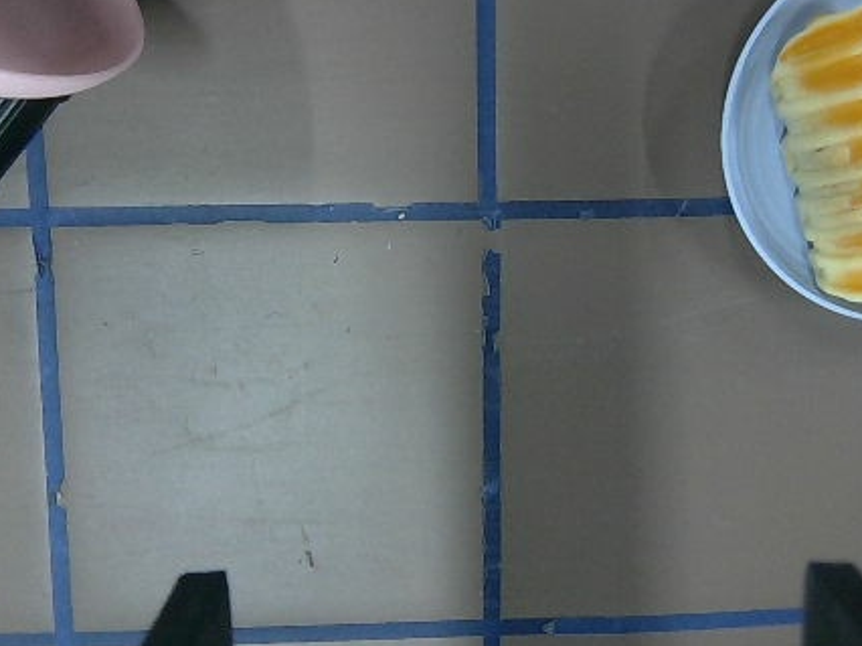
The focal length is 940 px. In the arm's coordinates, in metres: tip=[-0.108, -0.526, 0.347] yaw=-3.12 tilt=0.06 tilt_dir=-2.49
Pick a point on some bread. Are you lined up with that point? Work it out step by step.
Bread: pixel (842, 86)
Where the gripper would land: (432, 309)
Offset right in the picture ≈ 0.203 m
Offset up in the picture ≈ 0.112 m
Picture right, in the arm's axes = (cos(yaw), sin(yaw)) = (cos(-3.12), sin(-3.12)) = (-1.000, -0.022)
Picture up, in the arm's axes = (-sin(yaw), cos(yaw)) = (0.022, -1.000)
Move = offset right × picture right + offset up × picture up = 0.203 × (-1.000, -0.022) + 0.112 × (0.022, -1.000) = (-0.201, -0.116) m
Goal = tip + move = (-0.108, -0.526) + (-0.201, -0.116) = (-0.309, -0.642) m
Length of the move = √((-0.201)² + (-0.116)²) = 0.232 m
Lined up (within 0.02 m)? 0.232 ≥ 0.02, so no
